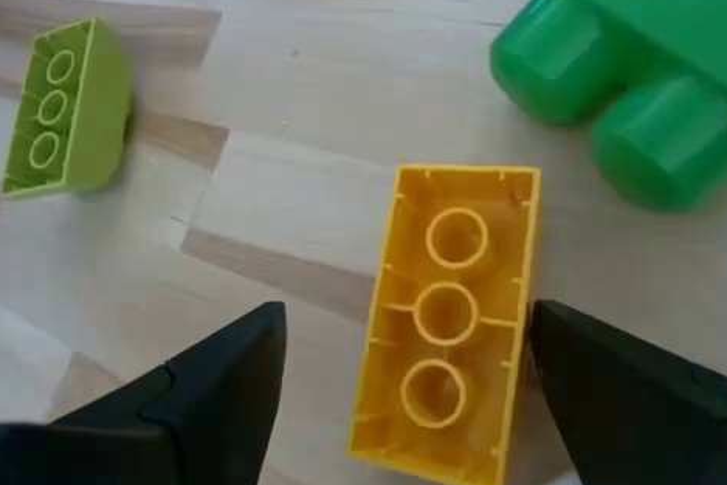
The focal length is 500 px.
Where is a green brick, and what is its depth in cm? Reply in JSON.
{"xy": [67, 141], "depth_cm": 15.8}
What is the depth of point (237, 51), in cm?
16.8
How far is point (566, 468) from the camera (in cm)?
10.4
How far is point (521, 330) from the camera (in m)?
0.093
